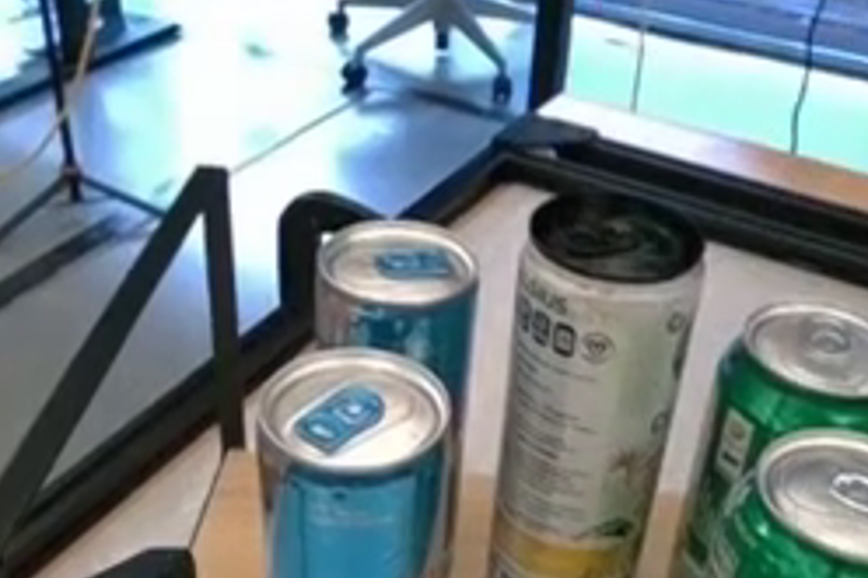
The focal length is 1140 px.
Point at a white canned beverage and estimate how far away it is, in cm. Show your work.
Pixel: (614, 257)
Endpoints: (507, 398), (668, 433)
Apparent size = √((668 − 507)² + (433 − 398)²) = 165 px
Actual size ≈ 5.3 cm
Distance from the camera = focal length × actual size ÷ apparent size = 1140 × 5.3 ÷ 165 = 36.6 cm
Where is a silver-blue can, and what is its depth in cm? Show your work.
Pixel: (358, 418)
Endpoints: (267, 558), (449, 558)
Apparent size = 449 − 267 = 182 px
Actual size ≈ 5.1 cm
Distance from the camera = focal length × actual size ÷ apparent size = 1140 × 5.1 ÷ 182 = 31.9 cm
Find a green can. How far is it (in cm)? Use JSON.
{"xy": [831, 548], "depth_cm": 29.1}
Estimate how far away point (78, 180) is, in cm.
257.3
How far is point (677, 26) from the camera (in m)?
3.329
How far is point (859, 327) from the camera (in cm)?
37.4
